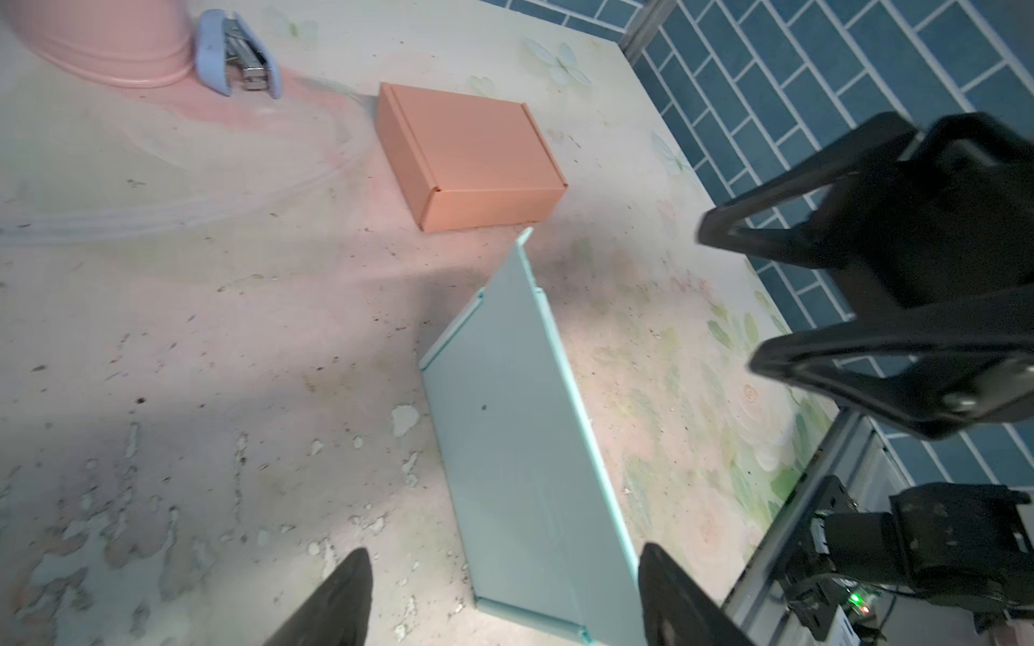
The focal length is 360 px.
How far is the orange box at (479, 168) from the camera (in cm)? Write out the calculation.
Real span ~ 16.9 cm
Edges: (386, 154), (565, 181)
Span in the image = sqrt((565 - 386)**2 + (181 - 154)**2) = 181 px
Distance = focal length * real span / span in the image = 360 * 16.9 / 181 = 33.6 cm
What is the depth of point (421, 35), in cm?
41.1
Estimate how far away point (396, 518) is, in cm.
22.4
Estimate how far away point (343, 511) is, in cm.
21.2
